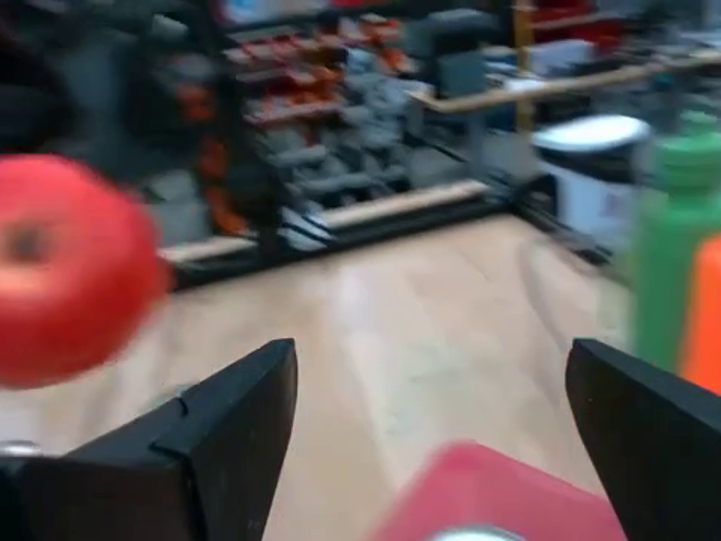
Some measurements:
1. Should an alarm that triggers when the red pomegranate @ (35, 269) is right of the gripper in the camera view stay silent?
Yes.
2. Going to the red pomegranate and then back again, does the gripper move leftward first, in the camera's view?
Yes.
